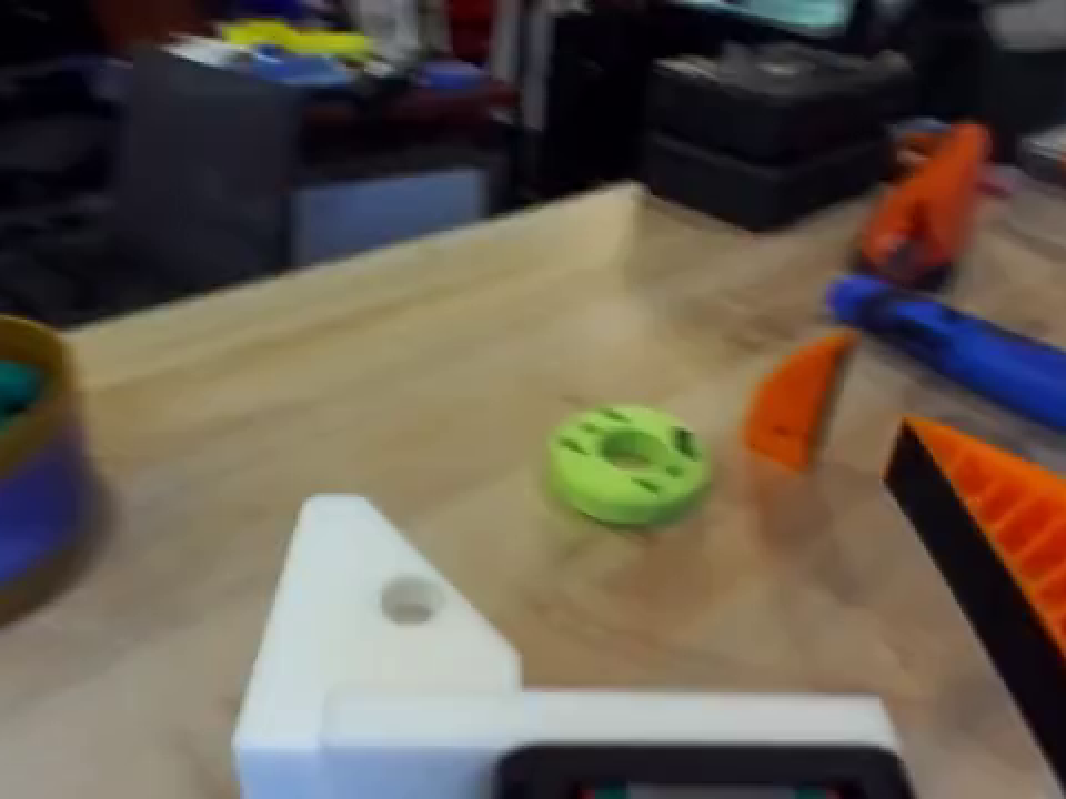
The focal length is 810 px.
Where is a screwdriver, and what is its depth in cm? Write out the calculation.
Location: (1036, 378)
Edge pixels: (974, 392), (1001, 329)
Apparent span = √((1001 − 974)² + (392 − 329)²) = 69 px
Physical span ≈ 4.4 cm
Distance from the camera = focal length × physical span ÷ apparent span = 810 × 4.4 ÷ 69 = 51.7 cm
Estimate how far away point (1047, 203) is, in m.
0.761
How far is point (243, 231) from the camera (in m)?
1.254
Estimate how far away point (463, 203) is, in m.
1.668
